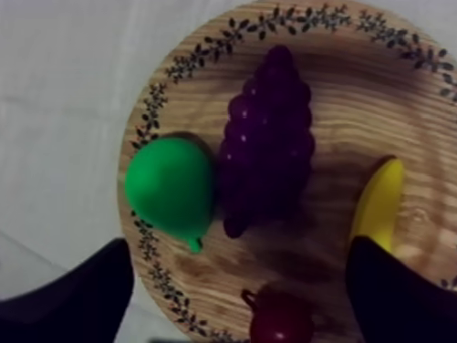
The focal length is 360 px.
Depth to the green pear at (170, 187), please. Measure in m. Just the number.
0.230
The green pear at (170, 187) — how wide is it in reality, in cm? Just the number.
7.0
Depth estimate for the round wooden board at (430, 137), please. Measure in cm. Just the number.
22.9
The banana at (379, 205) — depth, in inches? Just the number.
8.6
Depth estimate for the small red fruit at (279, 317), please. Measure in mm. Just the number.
230
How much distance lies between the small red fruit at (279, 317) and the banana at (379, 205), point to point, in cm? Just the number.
10.2
